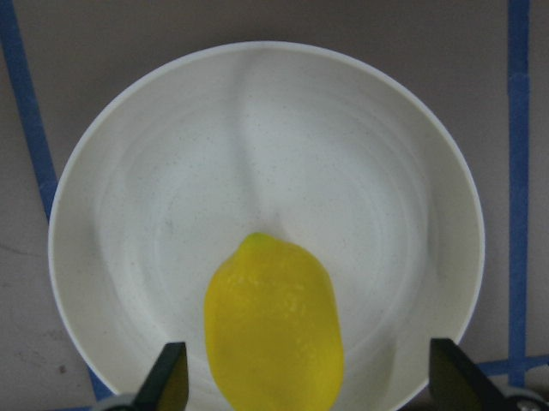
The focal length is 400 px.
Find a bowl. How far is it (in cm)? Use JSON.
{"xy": [290, 141], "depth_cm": 19.2}
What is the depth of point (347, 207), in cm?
20.1
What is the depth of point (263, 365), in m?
0.158
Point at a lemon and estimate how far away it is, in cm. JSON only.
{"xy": [275, 347], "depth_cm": 15.5}
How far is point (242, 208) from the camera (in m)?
0.199
